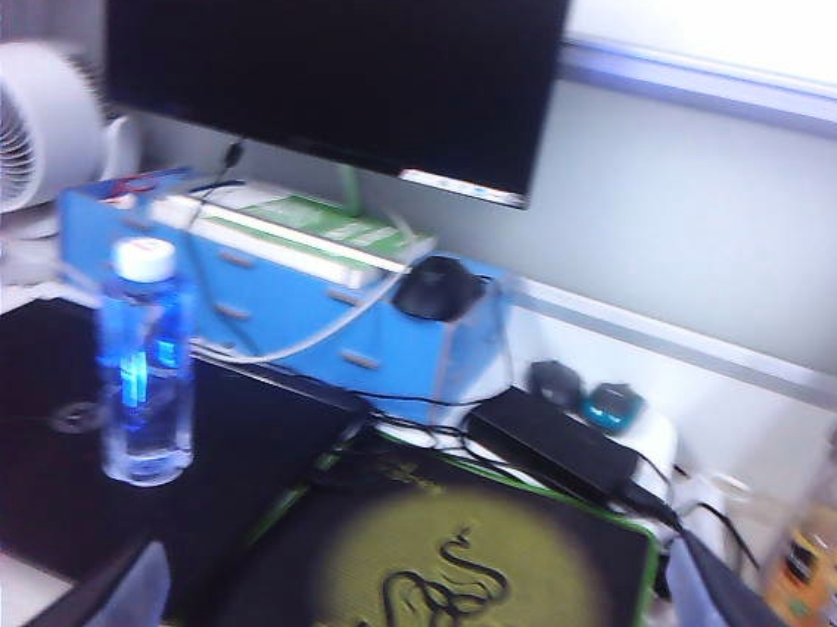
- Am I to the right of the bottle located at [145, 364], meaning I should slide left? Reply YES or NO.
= YES
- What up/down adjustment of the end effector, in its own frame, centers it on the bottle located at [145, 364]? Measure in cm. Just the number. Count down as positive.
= 21.2
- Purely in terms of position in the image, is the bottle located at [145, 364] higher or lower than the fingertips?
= higher
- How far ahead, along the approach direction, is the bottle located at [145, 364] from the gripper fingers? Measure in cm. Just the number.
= 29.2
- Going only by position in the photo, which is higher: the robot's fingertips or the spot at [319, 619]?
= the robot's fingertips
